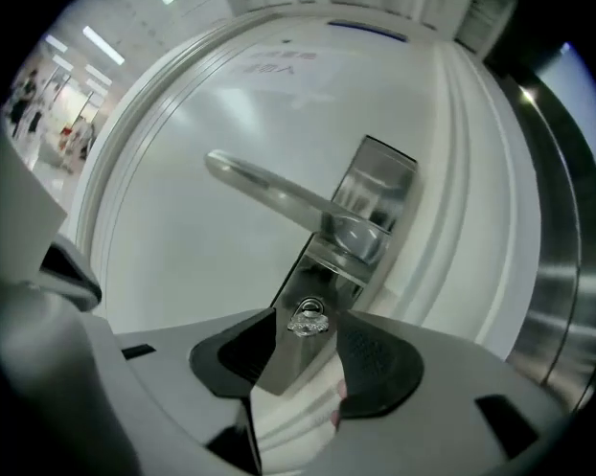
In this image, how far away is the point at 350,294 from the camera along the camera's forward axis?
0.120m

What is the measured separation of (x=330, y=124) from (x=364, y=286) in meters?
0.190

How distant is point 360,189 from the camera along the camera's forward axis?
5.28 inches

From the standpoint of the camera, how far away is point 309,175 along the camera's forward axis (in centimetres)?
14.9

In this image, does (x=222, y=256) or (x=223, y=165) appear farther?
(x=222, y=256)

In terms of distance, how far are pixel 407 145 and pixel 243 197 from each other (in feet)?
0.691

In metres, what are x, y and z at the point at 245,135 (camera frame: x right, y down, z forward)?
(-0.072, -0.140, 0.168)

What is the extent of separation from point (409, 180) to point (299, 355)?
0.220 meters

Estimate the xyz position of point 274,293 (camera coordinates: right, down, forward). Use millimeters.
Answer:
(-24, 57, 143)

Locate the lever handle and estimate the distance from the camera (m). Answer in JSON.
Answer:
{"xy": [272, 195], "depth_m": 0.082}

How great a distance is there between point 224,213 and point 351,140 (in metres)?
0.173

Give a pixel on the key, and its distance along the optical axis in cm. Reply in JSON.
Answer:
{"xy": [307, 318], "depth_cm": 12.3}

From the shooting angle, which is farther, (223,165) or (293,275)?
(293,275)

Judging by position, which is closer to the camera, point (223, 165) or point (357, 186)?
point (223, 165)

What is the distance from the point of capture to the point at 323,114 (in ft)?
0.507

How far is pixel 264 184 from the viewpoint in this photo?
82 millimetres

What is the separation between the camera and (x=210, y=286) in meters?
0.155

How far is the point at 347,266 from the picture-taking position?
0.122 m

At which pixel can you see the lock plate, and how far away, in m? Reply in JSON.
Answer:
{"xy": [378, 187], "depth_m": 0.131}

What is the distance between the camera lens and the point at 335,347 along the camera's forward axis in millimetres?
120
